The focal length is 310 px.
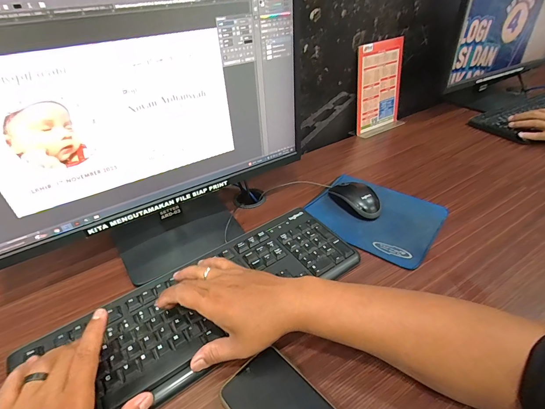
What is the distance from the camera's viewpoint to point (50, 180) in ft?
1.224

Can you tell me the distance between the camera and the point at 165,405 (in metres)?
0.319

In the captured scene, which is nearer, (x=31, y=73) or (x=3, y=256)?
(x=31, y=73)

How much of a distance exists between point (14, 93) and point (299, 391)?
1.405 feet

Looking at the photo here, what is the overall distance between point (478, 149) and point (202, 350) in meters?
0.850

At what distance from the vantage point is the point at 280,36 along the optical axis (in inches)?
17.47

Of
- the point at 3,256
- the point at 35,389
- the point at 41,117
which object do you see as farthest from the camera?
the point at 3,256

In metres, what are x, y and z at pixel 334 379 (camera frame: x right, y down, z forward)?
(0.067, 0.191, 0.332)

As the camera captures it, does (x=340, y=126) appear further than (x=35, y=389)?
Yes

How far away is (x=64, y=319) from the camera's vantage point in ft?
1.353

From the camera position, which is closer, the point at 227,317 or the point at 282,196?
the point at 227,317

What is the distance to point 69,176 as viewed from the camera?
0.382 meters

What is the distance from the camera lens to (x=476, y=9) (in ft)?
2.298

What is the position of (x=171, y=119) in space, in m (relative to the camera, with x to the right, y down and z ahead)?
(-0.138, -0.117, 0.419)

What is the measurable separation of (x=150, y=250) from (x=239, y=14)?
36.8 centimetres

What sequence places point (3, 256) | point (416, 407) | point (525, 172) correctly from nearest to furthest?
point (416, 407), point (3, 256), point (525, 172)

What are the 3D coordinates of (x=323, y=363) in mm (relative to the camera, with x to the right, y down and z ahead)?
(58, 180, 346)

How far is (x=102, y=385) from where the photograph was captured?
0.323 m

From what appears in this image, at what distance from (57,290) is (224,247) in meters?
0.258

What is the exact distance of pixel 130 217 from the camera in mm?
450

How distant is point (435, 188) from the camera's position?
0.649 metres

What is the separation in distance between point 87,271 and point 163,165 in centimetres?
21.7

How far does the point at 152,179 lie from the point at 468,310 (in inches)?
17.01
